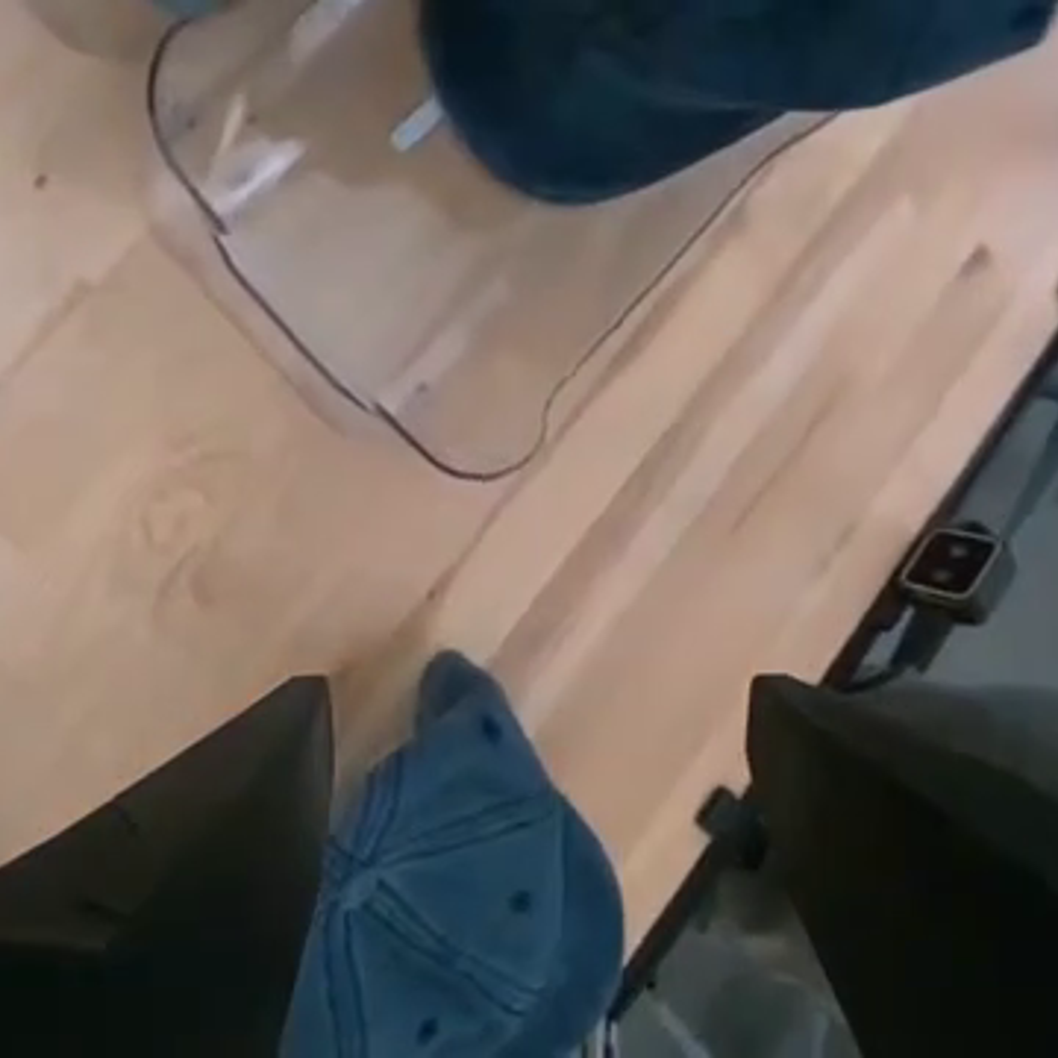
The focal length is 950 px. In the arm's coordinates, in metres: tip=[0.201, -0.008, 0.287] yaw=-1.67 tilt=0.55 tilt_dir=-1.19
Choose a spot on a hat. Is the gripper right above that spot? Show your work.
Hat: pixel (465, 950)
Where the gripper would land: (109, 521)
Offset right in the image ≈ 0.103 m
Offset up in the image ≈ -0.156 m
Image right, in the arm's axes = (cos(yaw), sin(yaw)) = (cos(-1.67), sin(-1.67)) = (-0.099, -0.995)
Image up, in the arm's axes = (-sin(yaw), cos(yaw)) = (0.995, -0.099)
Move = offset right * image right + offset up * image up = 0.103 * (-0.099, -0.995) + (-0.156) * (0.995, -0.099) = (-0.165, -0.087) m
Target = tip + move = (0.201, -0.008) + (-0.165, -0.087) = (0.036, -0.095) m
Distance to move = sqrt((-0.165)^2 + (-0.087)^2) = 0.187 m
Lined up (within 0.02 m)? 0.187 >= 0.02, so no
